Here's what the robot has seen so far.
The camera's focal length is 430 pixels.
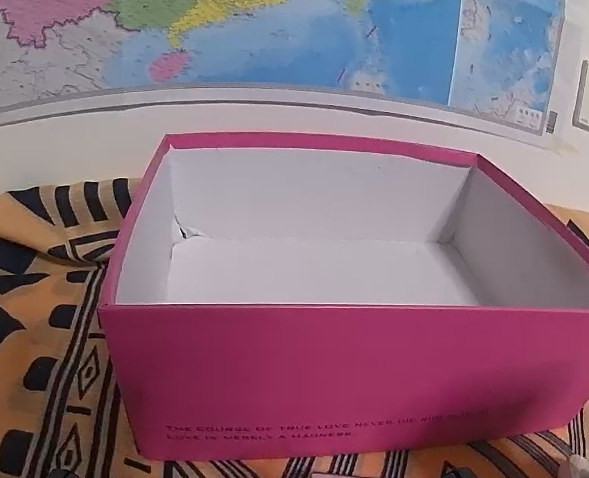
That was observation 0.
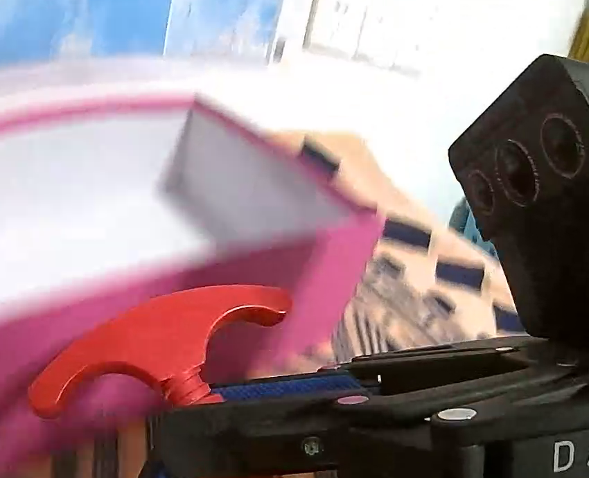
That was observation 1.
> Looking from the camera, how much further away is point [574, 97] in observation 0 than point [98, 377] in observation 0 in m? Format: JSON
{"answer_m": 0.170}
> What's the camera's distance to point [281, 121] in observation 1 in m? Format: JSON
{"answer_m": 0.546}
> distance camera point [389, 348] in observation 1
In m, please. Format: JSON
{"answer_m": 0.320}
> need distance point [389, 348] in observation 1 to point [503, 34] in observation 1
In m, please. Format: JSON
{"answer_m": 0.770}
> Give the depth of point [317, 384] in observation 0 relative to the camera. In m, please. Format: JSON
{"answer_m": 0.177}
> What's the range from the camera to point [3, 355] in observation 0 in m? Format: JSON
{"answer_m": 0.250}
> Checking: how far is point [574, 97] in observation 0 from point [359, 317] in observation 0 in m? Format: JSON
{"answer_m": 0.456}
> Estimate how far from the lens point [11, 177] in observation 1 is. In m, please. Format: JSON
{"answer_m": 0.312}
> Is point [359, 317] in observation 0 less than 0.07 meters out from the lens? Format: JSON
{"answer": false}
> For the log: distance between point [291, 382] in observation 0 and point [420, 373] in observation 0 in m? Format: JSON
{"answer_m": 0.060}
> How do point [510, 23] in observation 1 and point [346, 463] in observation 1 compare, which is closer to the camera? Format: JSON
{"answer": "point [346, 463] in observation 1"}
